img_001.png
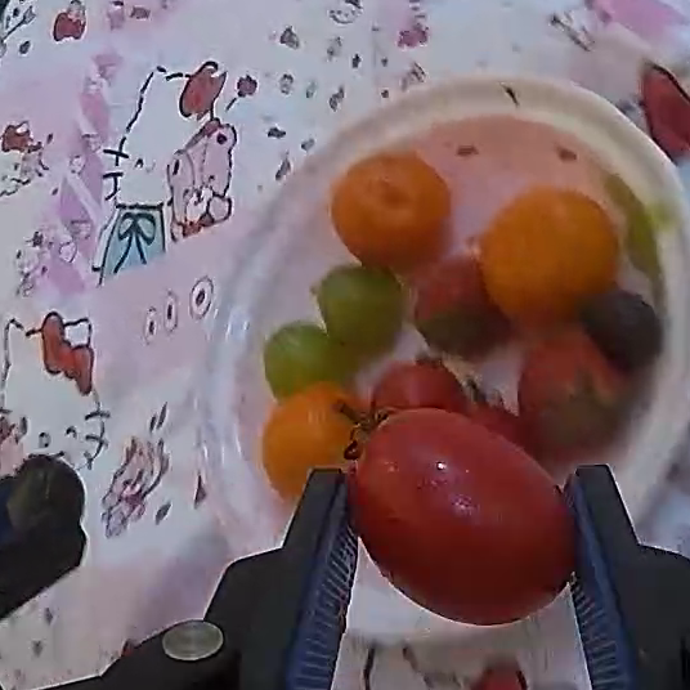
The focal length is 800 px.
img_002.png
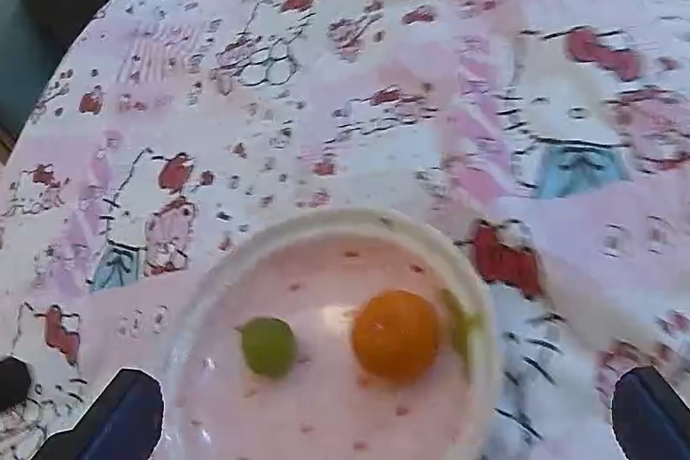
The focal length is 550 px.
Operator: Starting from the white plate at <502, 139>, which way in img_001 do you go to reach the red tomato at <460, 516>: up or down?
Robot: down
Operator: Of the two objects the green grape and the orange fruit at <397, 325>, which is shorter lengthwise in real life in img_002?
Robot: the green grape
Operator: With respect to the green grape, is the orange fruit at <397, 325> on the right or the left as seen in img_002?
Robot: right
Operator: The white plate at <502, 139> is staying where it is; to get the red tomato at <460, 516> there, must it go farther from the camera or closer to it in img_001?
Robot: farther
